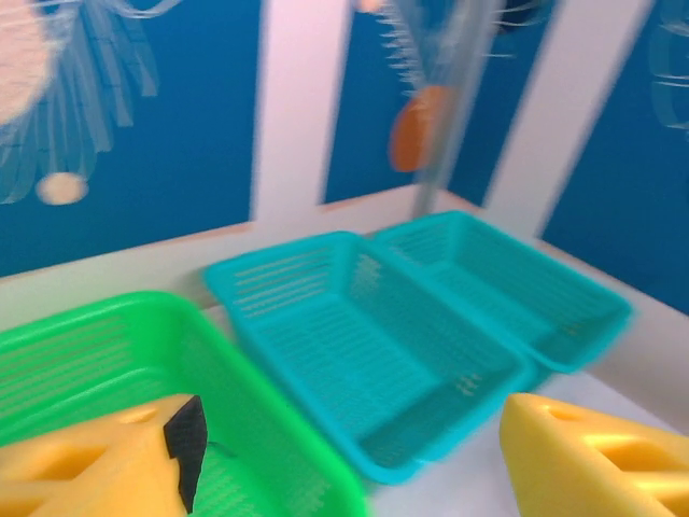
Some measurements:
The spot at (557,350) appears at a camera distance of 64.0 cm.
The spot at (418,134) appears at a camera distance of 77.1 cm.
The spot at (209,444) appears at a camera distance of 44.2 cm.
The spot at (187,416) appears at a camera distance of 8.6 cm.
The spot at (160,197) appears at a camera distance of 50.0 cm.
